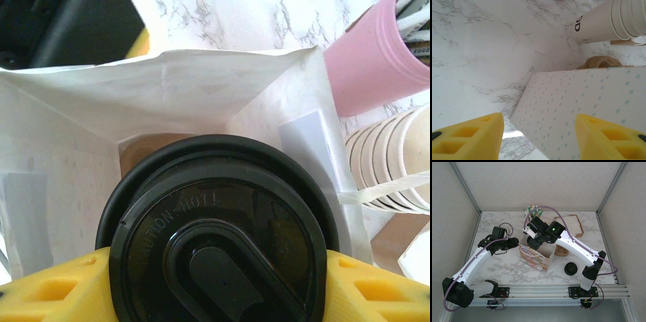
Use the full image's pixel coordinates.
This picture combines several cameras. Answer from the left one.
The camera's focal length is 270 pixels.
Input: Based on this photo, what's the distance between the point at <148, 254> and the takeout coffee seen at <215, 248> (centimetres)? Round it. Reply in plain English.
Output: Straight-line distance, the point at <148, 254> to the takeout coffee seen at <215, 248>: 2 centimetres.
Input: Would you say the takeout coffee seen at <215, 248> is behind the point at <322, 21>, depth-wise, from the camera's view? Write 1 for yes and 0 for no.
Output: 0
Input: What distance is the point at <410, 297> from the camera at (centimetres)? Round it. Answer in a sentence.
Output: The distance from the camera to the point at <410, 297> is 7 centimetres.
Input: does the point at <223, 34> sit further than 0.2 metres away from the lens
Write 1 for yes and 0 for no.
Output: 1
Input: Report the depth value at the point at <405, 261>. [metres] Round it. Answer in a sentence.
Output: Looking through the camera, the point at <405, 261> is about 0.34 metres away.
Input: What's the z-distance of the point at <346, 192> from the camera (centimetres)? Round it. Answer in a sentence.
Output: The depth of the point at <346, 192> is 10 centimetres.
